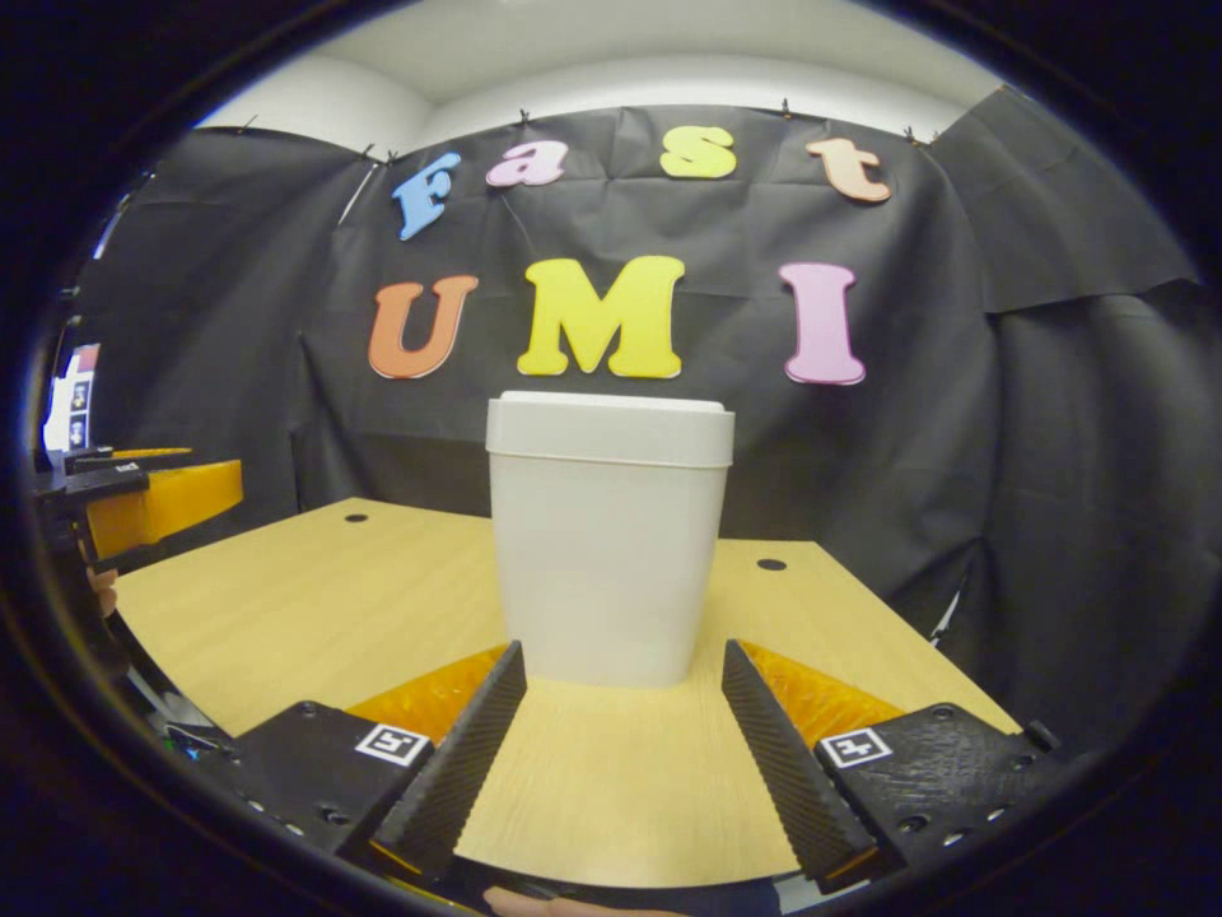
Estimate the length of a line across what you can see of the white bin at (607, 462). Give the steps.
Actual size ≈ 18.2 cm
Opposite edges: (494, 535), (715, 545)
Size in the image = √((715 − 494)² + (545 − 535)²) = 221 px
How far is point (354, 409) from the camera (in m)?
0.85
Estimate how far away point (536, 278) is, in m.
0.79
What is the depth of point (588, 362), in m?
0.80
